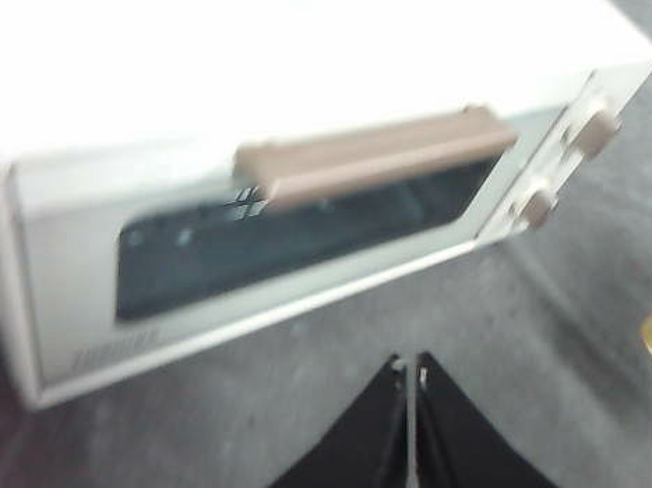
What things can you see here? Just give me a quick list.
White toaster-style oven, grey surface, black gripper, bit of something yellow

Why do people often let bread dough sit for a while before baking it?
Resting gives the yeast time to make gas, so the dough rises and the bread turns out lighter.

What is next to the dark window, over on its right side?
Two brownish knobs

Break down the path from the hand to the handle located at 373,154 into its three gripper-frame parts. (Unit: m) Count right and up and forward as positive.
-0.016, +0.005, +0.145

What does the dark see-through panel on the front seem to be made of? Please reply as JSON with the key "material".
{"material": "glass or clear plastic"}

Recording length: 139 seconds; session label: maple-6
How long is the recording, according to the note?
The recording is 139 seconds long.

